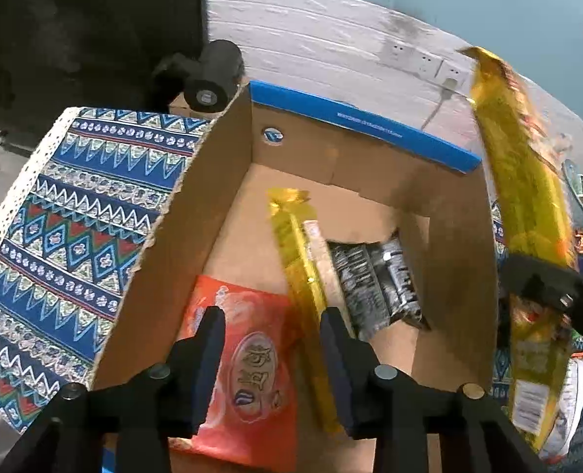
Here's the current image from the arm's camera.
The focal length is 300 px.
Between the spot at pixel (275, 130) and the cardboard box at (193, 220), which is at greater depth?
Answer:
spot at pixel (275, 130)
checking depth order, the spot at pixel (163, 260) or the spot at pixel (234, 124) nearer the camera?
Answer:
spot at pixel (163, 260)
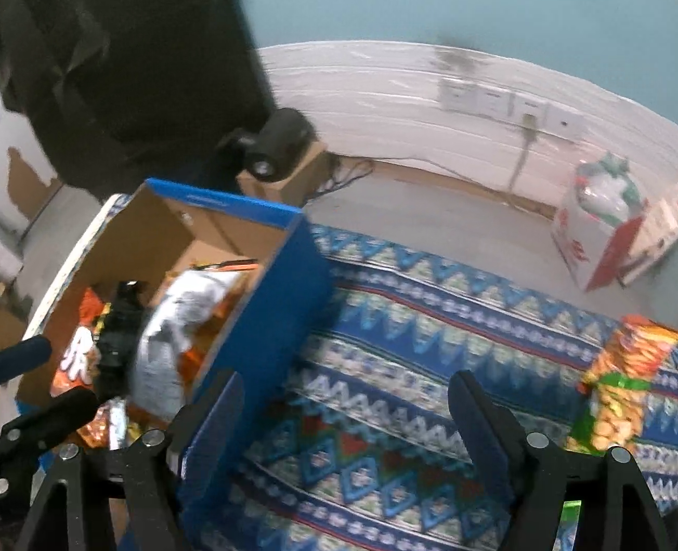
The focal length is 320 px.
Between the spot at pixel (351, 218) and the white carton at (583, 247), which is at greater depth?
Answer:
spot at pixel (351, 218)
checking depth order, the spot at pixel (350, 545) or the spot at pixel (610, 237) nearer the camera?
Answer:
spot at pixel (350, 545)
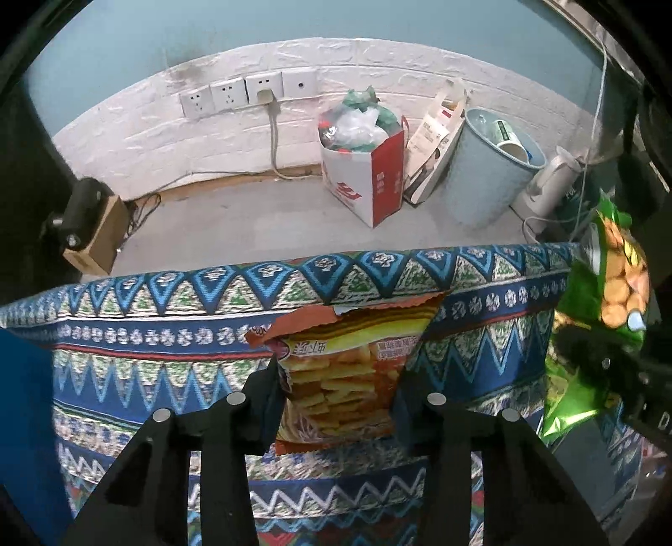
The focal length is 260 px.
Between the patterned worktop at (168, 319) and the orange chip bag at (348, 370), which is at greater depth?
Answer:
patterned worktop
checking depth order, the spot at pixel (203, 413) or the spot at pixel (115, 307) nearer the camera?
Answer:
spot at pixel (203, 413)
